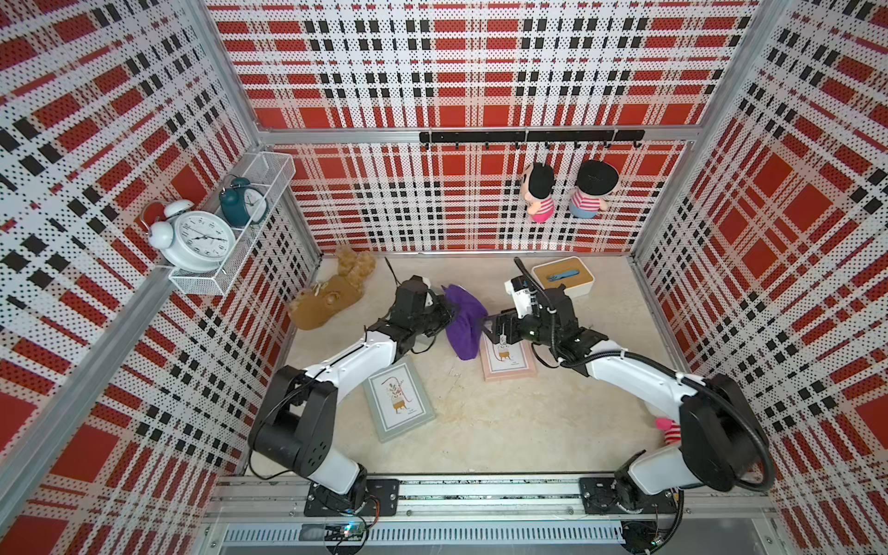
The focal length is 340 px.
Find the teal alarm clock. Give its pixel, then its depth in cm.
(243, 205), 72.1 cm
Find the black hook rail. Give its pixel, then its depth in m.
(636, 137), 0.900 m
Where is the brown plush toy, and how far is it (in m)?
(315, 305), 0.981 m
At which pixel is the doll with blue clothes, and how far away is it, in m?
(597, 179), 0.940 m
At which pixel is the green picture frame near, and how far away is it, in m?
(398, 406), 0.874 m
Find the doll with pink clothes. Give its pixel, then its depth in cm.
(538, 186), 99.3 cm
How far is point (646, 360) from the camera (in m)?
0.534
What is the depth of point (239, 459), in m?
0.848
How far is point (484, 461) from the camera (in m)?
0.804
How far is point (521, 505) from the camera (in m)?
0.744
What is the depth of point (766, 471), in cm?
39.9
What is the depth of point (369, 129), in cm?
91.8
